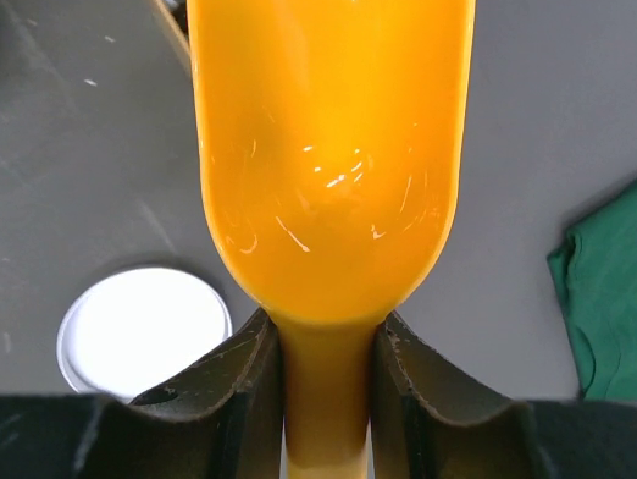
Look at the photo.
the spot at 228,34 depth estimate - 4.0 in
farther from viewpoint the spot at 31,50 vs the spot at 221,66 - the spot at 31,50
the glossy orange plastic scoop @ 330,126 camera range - 4.3 in
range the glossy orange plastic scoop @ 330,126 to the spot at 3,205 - 7.2 in
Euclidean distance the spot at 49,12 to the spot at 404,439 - 8.7 in
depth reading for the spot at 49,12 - 8.0 in
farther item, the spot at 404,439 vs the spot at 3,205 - the spot at 3,205
